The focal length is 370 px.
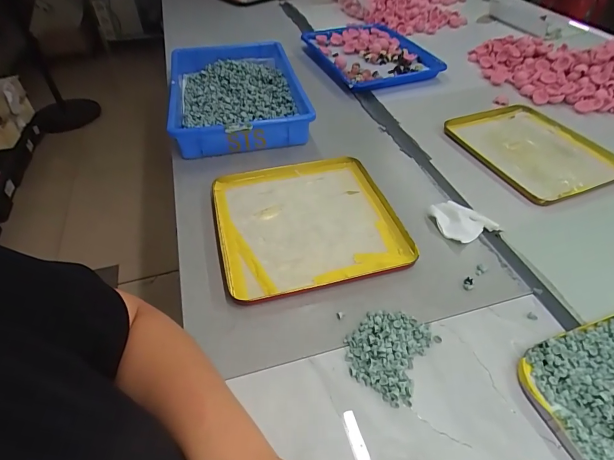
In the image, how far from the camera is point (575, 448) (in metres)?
0.314

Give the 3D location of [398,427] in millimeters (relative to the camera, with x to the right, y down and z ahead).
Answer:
(82, 178, 335)

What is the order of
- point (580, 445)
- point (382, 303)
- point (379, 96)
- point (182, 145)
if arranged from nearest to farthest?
point (580, 445) → point (382, 303) → point (182, 145) → point (379, 96)

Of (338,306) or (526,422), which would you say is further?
(338,306)

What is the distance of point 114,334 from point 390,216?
0.364 meters

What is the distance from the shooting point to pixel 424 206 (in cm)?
55.3

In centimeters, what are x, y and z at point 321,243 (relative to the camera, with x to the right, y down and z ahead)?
(1.9, 1.8, 50.4)

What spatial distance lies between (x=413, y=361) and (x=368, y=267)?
122mm

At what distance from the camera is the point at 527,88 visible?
2.588 ft

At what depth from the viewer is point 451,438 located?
1.078 ft

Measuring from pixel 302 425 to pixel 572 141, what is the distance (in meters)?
0.647

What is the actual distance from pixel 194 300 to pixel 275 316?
0.099 meters

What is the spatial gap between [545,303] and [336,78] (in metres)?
0.699

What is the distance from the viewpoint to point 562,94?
2.460ft

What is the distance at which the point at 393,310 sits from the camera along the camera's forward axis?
1.370 ft

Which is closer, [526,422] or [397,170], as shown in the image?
[526,422]

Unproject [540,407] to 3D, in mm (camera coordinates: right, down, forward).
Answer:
(215, 163, 342)

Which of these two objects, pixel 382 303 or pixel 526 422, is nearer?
pixel 526 422

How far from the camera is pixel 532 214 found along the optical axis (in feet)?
1.771

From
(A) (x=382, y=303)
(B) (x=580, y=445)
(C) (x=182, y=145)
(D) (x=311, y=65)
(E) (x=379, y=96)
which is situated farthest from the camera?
(D) (x=311, y=65)

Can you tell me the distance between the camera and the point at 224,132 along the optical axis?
24.53 inches

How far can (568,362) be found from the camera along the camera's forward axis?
1.168 ft

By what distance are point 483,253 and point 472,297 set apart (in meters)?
0.074
